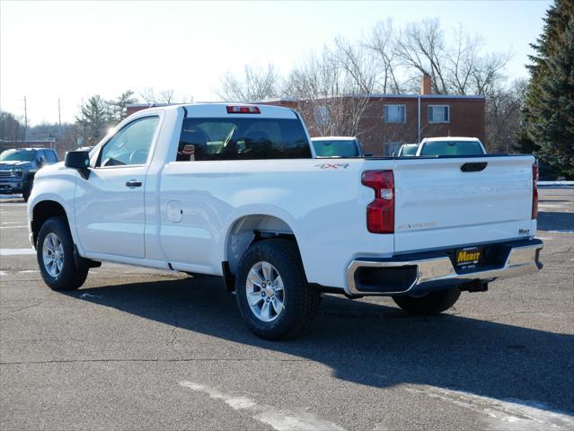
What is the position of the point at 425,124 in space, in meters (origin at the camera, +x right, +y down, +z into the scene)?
(9.33, -6.15, 55.44)

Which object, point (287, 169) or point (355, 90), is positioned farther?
point (355, 90)

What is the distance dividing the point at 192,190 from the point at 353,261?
2.06 meters

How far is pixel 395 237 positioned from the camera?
20.1ft

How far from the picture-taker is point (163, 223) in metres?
8.01

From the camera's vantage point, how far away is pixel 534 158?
7230 mm

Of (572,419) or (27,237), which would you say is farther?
(27,237)

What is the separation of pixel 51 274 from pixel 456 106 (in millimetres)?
49442

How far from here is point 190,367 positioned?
6188 millimetres

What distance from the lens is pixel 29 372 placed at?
240 inches

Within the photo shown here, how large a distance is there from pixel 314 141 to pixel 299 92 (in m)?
32.0

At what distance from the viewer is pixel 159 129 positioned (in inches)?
329

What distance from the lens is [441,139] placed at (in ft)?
61.0

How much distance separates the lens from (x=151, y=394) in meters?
5.50

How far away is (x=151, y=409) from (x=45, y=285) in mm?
5291

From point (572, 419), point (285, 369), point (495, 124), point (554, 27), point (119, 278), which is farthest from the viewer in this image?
point (495, 124)

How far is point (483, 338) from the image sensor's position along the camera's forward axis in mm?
7090

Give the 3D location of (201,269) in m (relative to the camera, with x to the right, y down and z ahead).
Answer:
(-0.80, 0.51, 7.74)

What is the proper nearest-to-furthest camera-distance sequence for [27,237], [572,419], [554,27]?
1. [572,419]
2. [27,237]
3. [554,27]

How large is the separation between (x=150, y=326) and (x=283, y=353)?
1633mm

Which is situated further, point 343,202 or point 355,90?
point 355,90

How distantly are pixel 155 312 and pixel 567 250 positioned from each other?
7150 millimetres

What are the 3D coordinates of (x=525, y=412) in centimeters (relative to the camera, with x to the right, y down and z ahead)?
(147, 121, 505)
